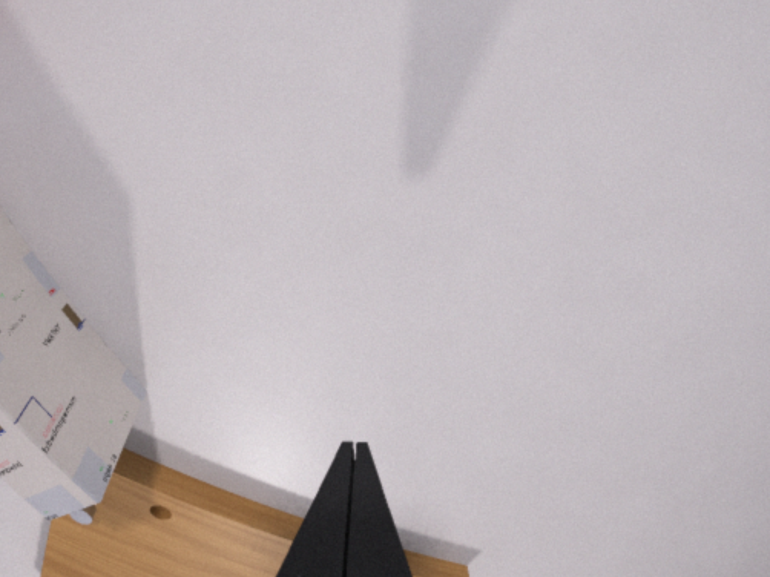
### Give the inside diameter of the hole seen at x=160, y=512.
about 0.9 centimeters

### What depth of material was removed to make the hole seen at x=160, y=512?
about 0.4 centimeters

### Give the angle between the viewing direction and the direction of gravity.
about 29°

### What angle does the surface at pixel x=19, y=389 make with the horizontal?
about 90°

